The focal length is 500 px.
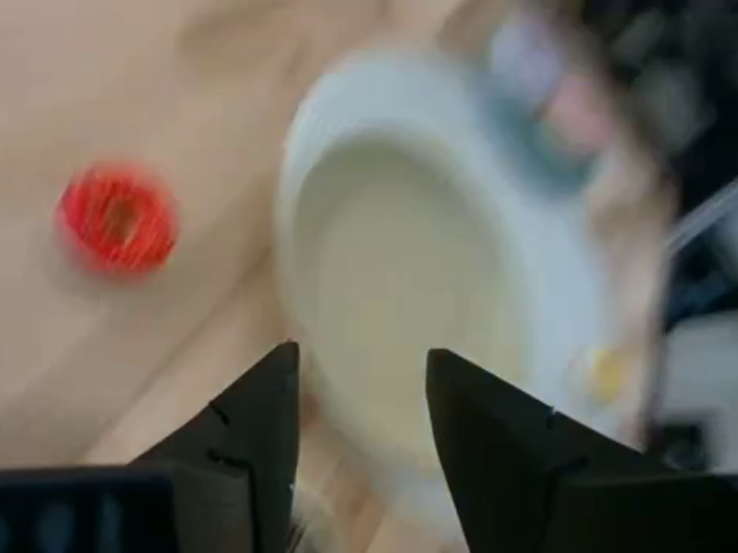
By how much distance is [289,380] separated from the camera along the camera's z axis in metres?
0.09

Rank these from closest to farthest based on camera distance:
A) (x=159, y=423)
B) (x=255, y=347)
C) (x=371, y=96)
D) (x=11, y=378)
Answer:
1. (x=11, y=378)
2. (x=159, y=423)
3. (x=255, y=347)
4. (x=371, y=96)

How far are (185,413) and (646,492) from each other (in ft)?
0.59

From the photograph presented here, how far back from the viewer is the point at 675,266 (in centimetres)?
68.2

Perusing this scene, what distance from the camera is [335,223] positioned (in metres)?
0.25

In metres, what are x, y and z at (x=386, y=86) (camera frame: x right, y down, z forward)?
(0.010, -0.115, 0.304)

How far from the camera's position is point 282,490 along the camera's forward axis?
7.8cm

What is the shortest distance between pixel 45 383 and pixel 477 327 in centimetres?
22.6

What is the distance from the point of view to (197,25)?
0.23 meters

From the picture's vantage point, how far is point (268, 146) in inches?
9.61

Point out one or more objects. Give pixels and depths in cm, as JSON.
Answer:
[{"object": "red mini donut", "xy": [117, 220], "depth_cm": 18.9}]

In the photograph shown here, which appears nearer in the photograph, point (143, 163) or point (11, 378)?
point (11, 378)

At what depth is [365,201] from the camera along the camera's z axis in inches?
10.59

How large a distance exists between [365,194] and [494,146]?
137mm

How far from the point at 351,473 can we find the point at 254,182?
0.481 feet

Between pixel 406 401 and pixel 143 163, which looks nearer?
pixel 143 163

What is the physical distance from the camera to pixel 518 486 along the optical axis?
0.07 meters

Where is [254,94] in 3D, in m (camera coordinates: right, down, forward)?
(-0.058, -0.091, 0.246)
